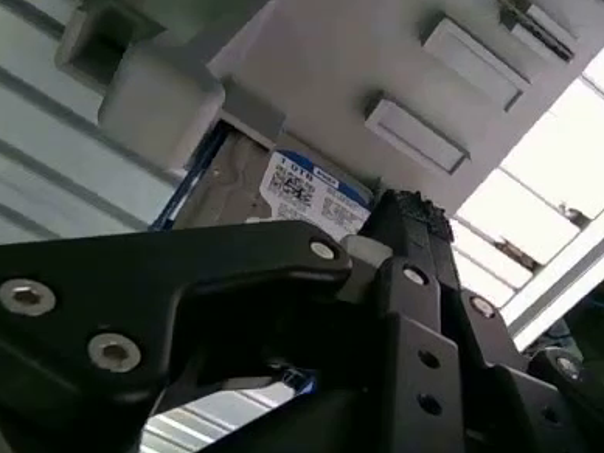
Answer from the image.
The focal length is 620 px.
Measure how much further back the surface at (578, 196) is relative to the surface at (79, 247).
25.4 centimeters

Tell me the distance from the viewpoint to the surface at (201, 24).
31.2 centimeters

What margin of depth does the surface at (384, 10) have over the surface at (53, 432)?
22.9 centimeters

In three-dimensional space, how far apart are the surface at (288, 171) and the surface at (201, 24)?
8.5 centimeters

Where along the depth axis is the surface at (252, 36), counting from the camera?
29.6 centimeters

